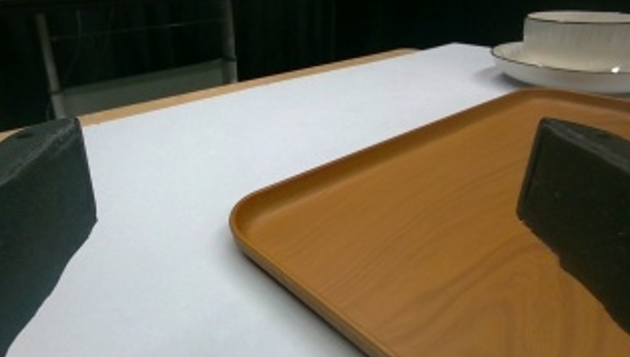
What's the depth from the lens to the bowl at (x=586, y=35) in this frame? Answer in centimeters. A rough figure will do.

46

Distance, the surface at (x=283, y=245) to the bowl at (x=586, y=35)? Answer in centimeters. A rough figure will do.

42

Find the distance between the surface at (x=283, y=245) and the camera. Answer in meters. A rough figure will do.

0.22

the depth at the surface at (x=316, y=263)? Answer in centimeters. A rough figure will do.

21

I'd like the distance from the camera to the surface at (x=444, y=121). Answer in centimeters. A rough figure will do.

36

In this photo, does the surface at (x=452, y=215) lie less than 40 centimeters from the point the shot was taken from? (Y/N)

Y

